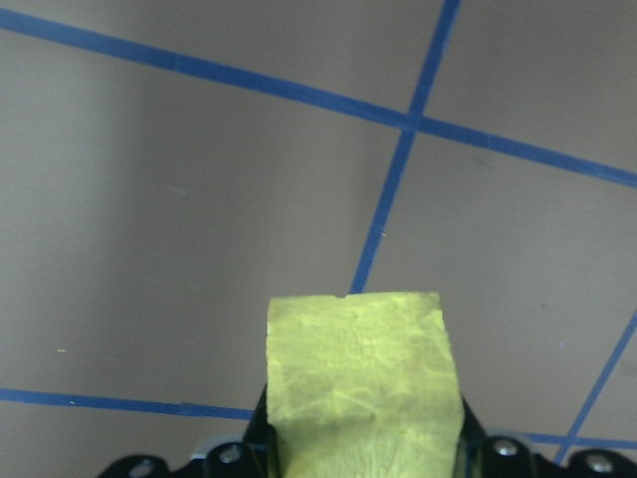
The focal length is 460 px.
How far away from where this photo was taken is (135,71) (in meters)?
0.25

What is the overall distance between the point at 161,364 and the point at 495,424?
0.28m

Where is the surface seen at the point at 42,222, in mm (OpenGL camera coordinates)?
(-167, 8, -273)

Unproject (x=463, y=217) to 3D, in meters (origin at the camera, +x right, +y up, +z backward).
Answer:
(0.095, 0.013, -0.315)

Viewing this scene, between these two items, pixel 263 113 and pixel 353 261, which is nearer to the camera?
pixel 263 113

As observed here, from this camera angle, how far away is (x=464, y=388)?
37.3 centimetres

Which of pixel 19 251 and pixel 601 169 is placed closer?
pixel 19 251

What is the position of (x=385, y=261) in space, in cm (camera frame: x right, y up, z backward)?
(4.3, -1.7, -31.9)

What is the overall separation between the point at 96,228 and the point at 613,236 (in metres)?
0.36

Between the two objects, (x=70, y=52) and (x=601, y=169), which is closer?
(x=70, y=52)

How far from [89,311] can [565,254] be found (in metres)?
0.34

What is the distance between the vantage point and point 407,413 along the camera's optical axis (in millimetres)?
128

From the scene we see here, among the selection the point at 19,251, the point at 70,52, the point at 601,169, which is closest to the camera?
the point at 70,52

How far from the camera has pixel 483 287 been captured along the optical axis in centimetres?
33.9

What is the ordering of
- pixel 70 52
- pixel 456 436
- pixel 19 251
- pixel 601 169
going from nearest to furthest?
pixel 456 436, pixel 70 52, pixel 19 251, pixel 601 169

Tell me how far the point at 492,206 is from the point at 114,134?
0.24 metres

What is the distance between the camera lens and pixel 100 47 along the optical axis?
0.24 m

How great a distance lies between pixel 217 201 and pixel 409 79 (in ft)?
0.45

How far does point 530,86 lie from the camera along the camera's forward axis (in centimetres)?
28.9

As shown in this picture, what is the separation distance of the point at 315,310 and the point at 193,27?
17.6 centimetres

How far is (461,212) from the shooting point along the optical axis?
1.030ft

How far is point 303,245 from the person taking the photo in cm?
30.4

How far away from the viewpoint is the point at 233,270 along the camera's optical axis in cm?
30.3
